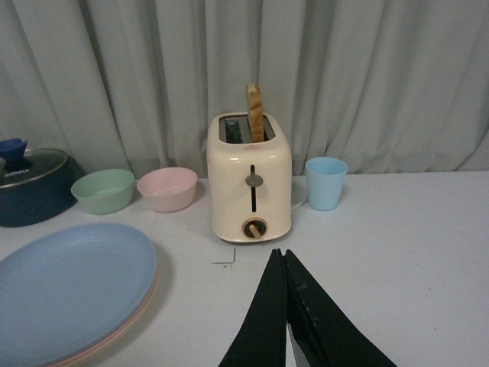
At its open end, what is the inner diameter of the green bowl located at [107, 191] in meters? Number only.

0.106

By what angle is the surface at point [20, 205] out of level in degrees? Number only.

83

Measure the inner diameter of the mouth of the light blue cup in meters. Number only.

0.075

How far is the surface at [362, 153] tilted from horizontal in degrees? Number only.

75

